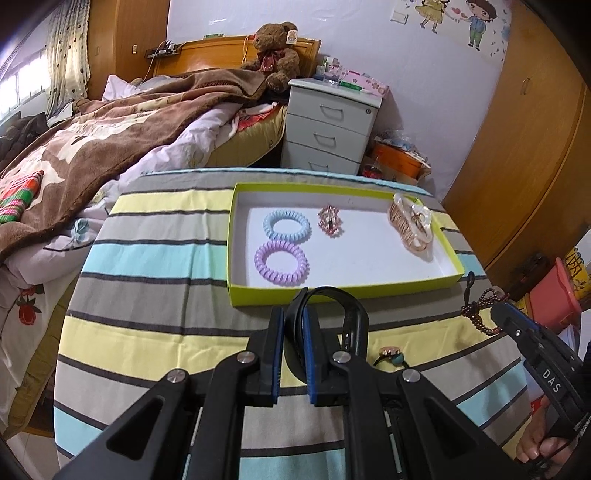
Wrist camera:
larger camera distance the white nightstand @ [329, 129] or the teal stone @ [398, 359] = The white nightstand.
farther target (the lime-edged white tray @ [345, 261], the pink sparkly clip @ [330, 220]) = The pink sparkly clip.
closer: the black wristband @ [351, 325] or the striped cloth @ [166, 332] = The black wristband.
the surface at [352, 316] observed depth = 137 millimeters.
